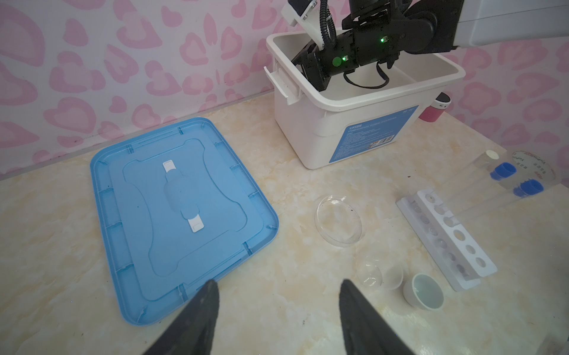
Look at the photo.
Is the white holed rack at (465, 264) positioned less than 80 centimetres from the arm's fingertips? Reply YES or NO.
YES

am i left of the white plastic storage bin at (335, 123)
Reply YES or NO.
YES

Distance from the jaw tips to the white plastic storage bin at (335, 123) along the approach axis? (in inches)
10.2 inches

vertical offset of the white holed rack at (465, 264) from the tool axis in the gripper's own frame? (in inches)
down: 6.1 inches

